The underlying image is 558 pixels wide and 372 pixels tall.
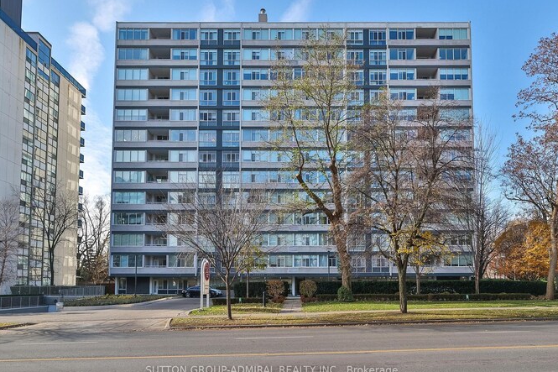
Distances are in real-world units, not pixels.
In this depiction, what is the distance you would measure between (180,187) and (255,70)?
66.1ft

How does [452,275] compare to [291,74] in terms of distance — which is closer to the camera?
[291,74]

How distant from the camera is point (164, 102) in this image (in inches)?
2745

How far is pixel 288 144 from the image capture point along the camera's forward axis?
37.0m

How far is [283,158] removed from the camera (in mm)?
66053

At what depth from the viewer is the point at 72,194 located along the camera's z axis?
73.9 meters

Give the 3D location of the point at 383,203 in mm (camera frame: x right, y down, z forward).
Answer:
(4455, 753, 22927)

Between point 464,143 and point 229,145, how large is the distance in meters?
46.3

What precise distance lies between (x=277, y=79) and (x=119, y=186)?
1590 inches

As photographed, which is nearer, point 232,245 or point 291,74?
point 232,245

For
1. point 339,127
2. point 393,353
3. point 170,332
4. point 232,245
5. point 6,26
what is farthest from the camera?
point 6,26

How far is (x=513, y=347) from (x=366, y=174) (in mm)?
12857

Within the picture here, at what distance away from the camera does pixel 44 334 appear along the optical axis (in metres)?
19.7

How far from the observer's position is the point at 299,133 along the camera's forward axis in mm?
38560

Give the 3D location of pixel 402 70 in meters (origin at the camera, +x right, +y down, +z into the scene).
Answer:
(16.42, -15.31, 71.18)

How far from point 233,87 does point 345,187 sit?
4643 centimetres

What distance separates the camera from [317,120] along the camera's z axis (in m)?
33.7

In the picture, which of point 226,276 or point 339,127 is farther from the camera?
point 339,127

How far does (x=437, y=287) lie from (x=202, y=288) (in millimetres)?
20072

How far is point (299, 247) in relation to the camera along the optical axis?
219 feet

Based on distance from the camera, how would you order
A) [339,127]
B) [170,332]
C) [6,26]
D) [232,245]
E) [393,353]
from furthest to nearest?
1. [6,26]
2. [339,127]
3. [232,245]
4. [170,332]
5. [393,353]

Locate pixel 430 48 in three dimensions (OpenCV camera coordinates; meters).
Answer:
(20.28, -18.49, 71.84)

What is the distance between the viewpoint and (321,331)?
18809 mm
